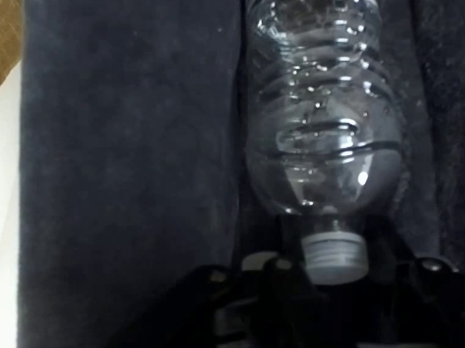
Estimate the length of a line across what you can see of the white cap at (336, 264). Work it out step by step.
Real size ~ 1.8 cm
Opposite edges: (332, 231), (339, 284)
Size in the image = sqrt((339 - 332)**2 + (284 - 231)**2) = 53 px
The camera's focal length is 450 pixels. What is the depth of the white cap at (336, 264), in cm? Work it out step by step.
Distance = focal length * real size / size in the image = 450 * 1.8 / 53 = 15.3 cm
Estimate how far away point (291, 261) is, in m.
0.13
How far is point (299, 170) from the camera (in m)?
0.16
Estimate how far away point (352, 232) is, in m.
0.15
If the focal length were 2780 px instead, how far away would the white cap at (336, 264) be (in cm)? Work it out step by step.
Distance = focal length * real size / size in the image = 2780 * 1.8 / 53 = 94.4 cm
